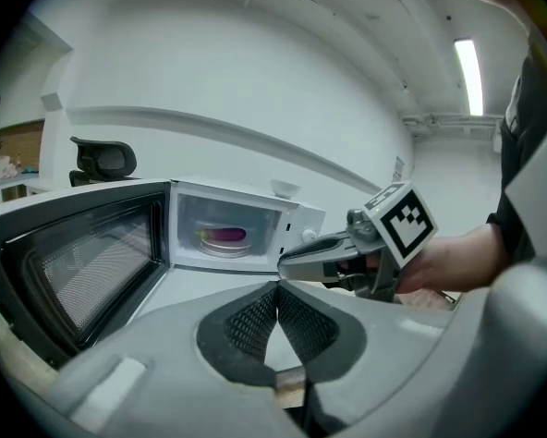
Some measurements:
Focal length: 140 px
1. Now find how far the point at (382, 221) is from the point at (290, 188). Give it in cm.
approximately 31.7 cm
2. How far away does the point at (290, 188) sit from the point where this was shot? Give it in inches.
approximately 16.1 in
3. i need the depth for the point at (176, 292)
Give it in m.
approximately 0.288 m
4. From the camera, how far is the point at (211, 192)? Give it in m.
approximately 0.332 m
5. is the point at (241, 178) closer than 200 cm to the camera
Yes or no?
yes
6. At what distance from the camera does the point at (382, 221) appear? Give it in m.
approximately 0.110 m
